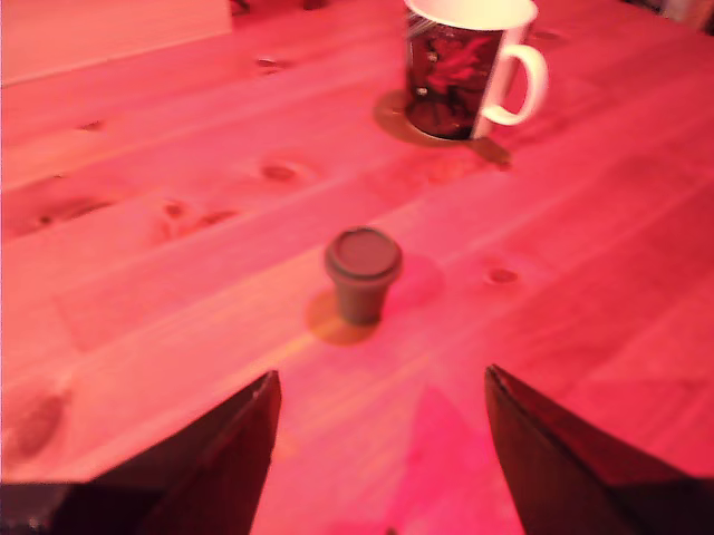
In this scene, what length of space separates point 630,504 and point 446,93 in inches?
11.82

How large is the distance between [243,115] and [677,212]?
0.295m

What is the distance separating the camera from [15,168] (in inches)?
12.28

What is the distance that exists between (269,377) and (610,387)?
0.564ft

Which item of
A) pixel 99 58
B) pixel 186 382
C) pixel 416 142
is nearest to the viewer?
pixel 186 382

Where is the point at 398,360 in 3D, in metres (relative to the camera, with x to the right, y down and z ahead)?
(0.018, 0.041, 0.230)

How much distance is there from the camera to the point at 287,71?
1.348ft

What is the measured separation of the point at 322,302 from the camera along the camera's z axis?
0.251 meters

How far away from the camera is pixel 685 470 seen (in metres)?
0.202

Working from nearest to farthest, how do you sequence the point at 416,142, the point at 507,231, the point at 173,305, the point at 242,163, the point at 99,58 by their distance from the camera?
the point at 173,305 < the point at 507,231 < the point at 242,163 < the point at 416,142 < the point at 99,58

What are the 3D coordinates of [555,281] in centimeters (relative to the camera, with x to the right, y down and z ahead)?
(10.3, 0.5, 26.8)

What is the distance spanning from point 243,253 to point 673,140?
0.317m

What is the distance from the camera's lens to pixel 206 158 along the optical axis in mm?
328

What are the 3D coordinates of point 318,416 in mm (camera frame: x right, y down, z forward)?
(-17, 60, 210)

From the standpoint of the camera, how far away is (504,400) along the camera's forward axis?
10.8 centimetres

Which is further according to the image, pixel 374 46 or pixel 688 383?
pixel 374 46

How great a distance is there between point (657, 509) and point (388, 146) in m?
0.309

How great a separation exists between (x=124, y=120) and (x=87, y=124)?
0.94 inches

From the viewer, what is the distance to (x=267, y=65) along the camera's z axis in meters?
0.418

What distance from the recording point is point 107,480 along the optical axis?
0.255 feet

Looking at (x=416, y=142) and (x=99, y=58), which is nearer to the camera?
(x=416, y=142)

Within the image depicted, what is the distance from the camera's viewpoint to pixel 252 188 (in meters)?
0.309
